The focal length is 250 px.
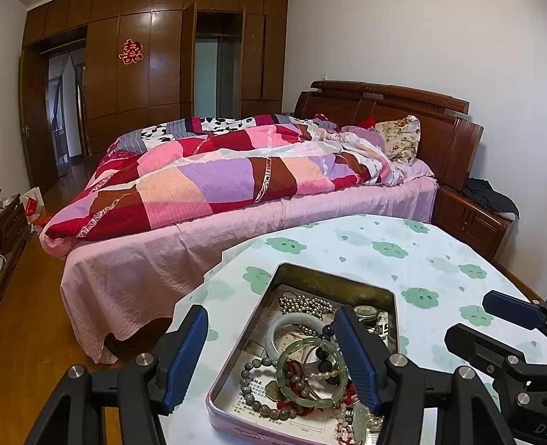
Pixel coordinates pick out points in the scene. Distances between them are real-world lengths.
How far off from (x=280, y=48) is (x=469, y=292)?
3705mm

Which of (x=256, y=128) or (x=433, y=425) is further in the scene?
(x=256, y=128)

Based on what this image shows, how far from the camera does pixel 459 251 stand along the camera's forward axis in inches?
16.34

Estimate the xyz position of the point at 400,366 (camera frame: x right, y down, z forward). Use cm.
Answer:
(4.3, 4.6, 6.5)

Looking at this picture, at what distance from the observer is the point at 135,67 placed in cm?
222.1

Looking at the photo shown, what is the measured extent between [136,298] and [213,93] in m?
3.715

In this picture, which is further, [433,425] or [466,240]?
[466,240]

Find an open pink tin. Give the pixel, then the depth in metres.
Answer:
[267,439], 0.129 metres

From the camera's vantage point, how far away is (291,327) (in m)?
0.265

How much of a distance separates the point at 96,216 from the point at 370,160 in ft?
4.071

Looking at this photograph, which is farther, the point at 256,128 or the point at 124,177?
the point at 256,128

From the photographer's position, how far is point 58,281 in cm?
104.9

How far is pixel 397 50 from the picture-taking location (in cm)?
159.7

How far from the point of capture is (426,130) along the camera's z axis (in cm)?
143.4

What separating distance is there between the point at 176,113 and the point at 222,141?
86.73 inches

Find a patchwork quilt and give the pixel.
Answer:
[226, 175]

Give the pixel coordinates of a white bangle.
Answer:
[273,331]

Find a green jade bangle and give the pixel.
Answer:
(310, 402)

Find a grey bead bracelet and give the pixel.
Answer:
[247,394]

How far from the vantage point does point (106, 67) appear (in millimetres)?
2010

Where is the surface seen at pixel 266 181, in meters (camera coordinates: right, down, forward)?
(-0.023, -0.148, 0.901)

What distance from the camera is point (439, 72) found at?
4.400ft
